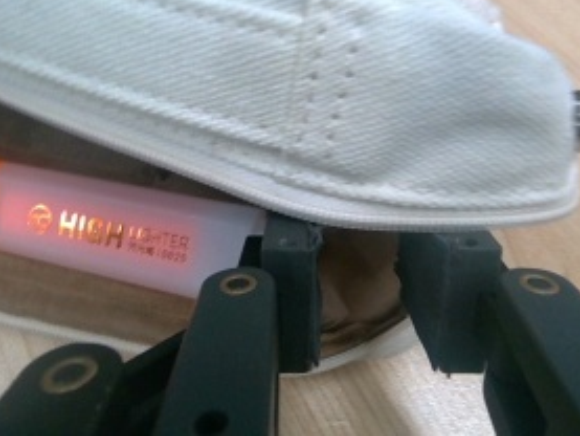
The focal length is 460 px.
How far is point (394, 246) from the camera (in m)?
0.120
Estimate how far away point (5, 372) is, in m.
0.124
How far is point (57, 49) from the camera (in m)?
0.084
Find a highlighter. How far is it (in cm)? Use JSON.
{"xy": [155, 240], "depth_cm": 11.4}
